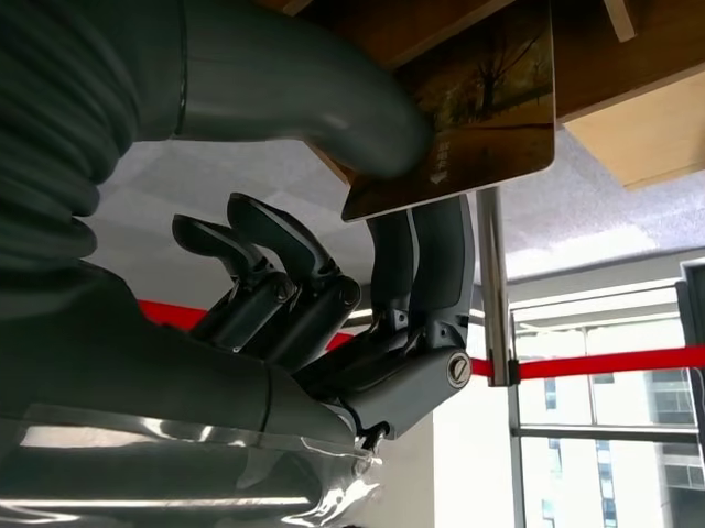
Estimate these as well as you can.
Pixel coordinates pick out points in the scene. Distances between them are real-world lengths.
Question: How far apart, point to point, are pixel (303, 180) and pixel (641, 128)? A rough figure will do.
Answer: 1.8 metres

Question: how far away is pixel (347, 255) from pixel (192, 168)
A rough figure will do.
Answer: 1.1 metres

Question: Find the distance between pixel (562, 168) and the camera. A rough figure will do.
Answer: 1.8 metres

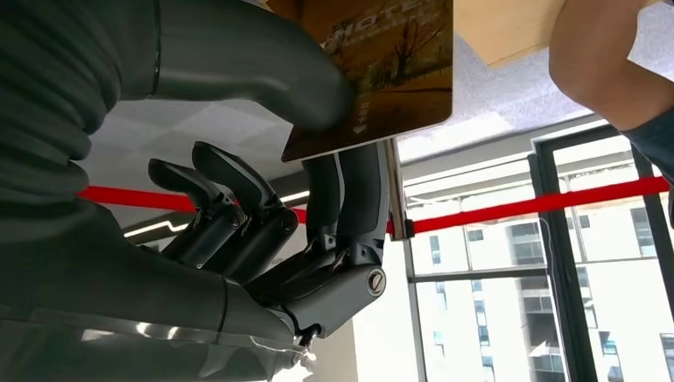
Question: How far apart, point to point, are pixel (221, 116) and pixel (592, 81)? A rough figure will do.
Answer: 2.1 metres

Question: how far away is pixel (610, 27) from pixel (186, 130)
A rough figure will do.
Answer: 2.3 metres

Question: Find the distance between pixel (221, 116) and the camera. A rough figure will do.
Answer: 2.2 metres

